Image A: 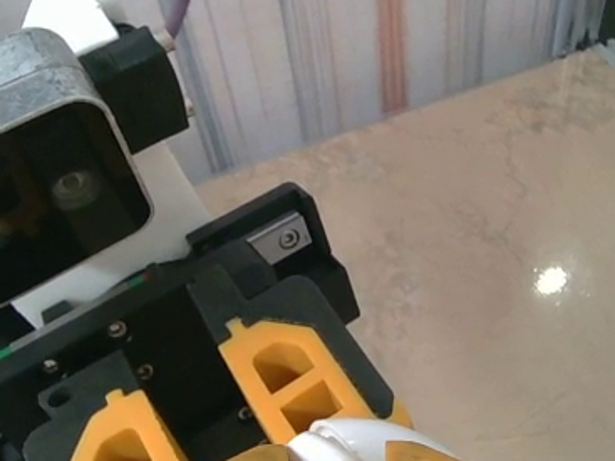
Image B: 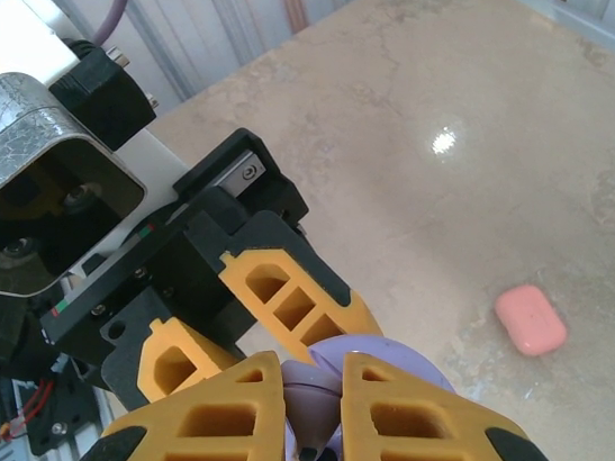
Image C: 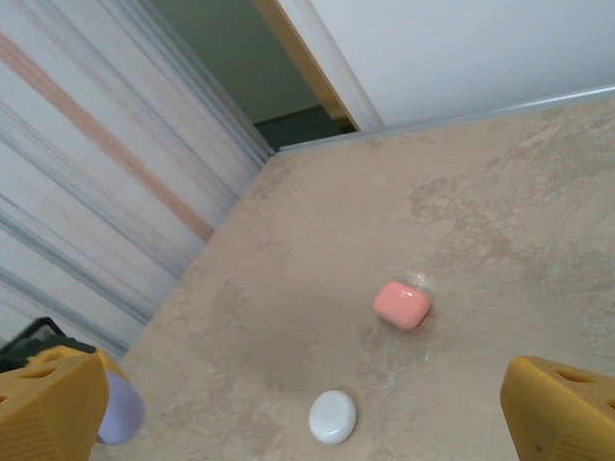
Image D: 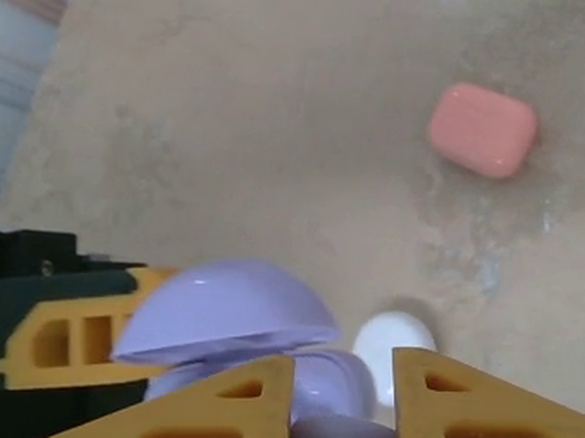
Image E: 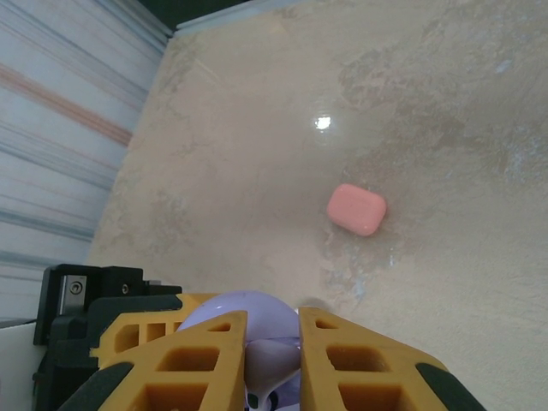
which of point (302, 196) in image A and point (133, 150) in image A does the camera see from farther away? Of point (302, 196) in image A and point (133, 150) in image A, the more remote from the camera is point (302, 196) in image A.
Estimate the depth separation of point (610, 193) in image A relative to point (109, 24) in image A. The distance from the camera to point (610, 193) in image A exceeds that to point (109, 24) in image A by 0.477 metres.
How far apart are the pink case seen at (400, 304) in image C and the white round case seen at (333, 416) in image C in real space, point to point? The Euclidean distance from the pink case seen at (400, 304) in image C to the white round case seen at (333, 416) in image C measures 0.131 metres.
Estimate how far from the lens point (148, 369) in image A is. Point (148, 369) in image A appears at a camera distance of 0.164 metres.
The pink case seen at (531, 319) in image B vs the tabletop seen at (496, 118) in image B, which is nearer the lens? Checking the pink case seen at (531, 319) in image B against the tabletop seen at (496, 118) in image B, the one with less depth is the pink case.
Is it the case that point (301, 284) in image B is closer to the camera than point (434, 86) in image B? yes
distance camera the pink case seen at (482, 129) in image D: The pink case seen at (482, 129) in image D sits 0.359 metres from the camera.
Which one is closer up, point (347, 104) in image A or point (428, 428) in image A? The nearer to the camera, of point (347, 104) in image A and point (428, 428) in image A, is point (428, 428) in image A.
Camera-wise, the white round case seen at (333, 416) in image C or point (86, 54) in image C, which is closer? Comparing the white round case seen at (333, 416) in image C and point (86, 54) in image C, the smaller distance from the camera belongs to the white round case seen at (333, 416) in image C.
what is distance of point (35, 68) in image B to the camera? As far as I can tell, point (35, 68) in image B is 0.104 metres from the camera.
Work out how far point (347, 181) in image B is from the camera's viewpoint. Relative to the camera, point (347, 181) in image B sits at a depth of 0.521 metres.
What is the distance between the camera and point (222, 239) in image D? Point (222, 239) in image D lies at roughly 0.497 metres from the camera.
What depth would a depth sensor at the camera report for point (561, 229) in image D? The camera is separated from point (561, 229) in image D by 0.341 metres.
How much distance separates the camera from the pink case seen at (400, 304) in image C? The pink case seen at (400, 304) in image C is at a depth of 0.417 metres.
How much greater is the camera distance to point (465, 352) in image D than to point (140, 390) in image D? Point (465, 352) in image D is farther from the camera than point (140, 390) in image D by 0.156 metres.
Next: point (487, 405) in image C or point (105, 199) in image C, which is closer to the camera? In the comparison between point (487, 405) in image C and point (105, 199) in image C, the closer to the camera is point (487, 405) in image C.
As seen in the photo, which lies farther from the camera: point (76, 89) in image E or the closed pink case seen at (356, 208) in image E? Of point (76, 89) in image E and the closed pink case seen at (356, 208) in image E, the more remote from the camera is point (76, 89) in image E.
